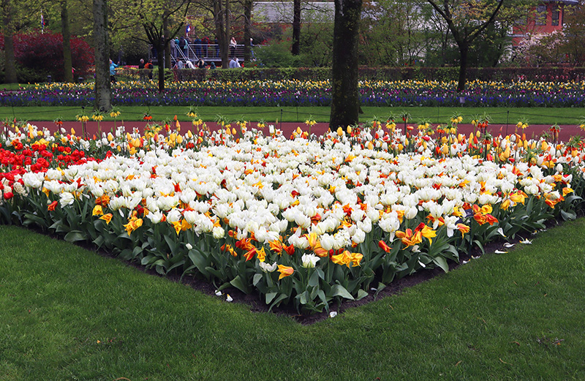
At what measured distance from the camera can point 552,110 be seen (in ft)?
51.7

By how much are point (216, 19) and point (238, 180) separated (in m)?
22.7

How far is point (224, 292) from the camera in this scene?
4.03m

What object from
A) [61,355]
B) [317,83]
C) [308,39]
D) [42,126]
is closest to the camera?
[61,355]

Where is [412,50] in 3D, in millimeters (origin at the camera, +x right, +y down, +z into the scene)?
(6611, -7716, 30953)

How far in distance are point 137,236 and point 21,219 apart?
174 centimetres

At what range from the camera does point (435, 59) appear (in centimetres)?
2741

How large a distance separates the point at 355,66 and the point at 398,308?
6590 mm

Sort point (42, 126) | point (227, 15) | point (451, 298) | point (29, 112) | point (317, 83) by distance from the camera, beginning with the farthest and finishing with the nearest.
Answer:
point (227, 15) > point (317, 83) > point (29, 112) > point (42, 126) > point (451, 298)

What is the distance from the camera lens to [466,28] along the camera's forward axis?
76.9ft

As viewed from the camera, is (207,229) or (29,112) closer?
(207,229)

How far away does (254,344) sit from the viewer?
3.34m

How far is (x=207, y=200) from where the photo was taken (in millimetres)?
4984

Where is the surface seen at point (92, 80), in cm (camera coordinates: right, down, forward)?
(-1140, -629, 3209)

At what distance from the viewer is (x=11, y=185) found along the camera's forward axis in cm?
541

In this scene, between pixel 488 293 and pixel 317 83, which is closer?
pixel 488 293

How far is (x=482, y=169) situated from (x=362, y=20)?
79.4 ft

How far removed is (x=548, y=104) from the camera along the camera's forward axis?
1658 centimetres

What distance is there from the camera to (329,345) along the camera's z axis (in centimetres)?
331

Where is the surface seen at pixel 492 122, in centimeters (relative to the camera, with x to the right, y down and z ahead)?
(461, -157, 1299)

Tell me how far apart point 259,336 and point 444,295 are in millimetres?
1387

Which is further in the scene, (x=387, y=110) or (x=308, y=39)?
(x=308, y=39)

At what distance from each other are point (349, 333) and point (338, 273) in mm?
526
